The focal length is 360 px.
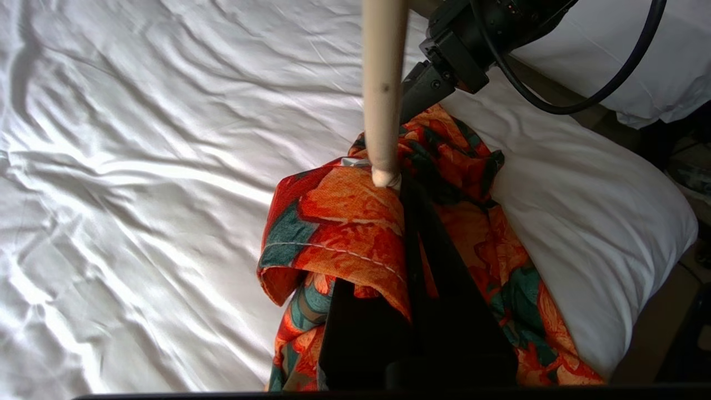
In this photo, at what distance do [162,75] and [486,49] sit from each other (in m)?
0.460

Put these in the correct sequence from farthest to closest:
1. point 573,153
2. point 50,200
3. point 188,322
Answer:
point 573,153, point 50,200, point 188,322

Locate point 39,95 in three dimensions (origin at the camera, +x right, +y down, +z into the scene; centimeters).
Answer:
(-43.5, -15.1, 49.1)

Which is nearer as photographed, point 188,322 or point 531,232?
point 188,322

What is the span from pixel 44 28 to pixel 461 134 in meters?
0.655

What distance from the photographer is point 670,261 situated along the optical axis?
18.67 inches

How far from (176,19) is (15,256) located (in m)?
0.413

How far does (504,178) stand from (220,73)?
0.429 meters

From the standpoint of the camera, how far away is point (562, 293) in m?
0.407

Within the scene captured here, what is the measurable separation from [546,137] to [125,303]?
56.5 cm

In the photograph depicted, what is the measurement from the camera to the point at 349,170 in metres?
0.090

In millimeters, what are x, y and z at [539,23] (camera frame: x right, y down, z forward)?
(135, -135, 264)

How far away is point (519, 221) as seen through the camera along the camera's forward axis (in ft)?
1.455

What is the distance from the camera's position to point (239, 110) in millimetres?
497

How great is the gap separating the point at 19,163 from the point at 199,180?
0.223 meters

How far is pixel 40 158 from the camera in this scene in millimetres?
448

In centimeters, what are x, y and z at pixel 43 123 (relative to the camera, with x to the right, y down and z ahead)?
(-41.3, -10.9, 47.1)

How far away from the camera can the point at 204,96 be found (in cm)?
50.6

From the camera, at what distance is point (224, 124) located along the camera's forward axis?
484mm

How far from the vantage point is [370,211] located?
0.254ft

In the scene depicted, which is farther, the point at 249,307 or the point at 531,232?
the point at 531,232

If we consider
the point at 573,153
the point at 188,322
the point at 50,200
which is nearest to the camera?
the point at 188,322
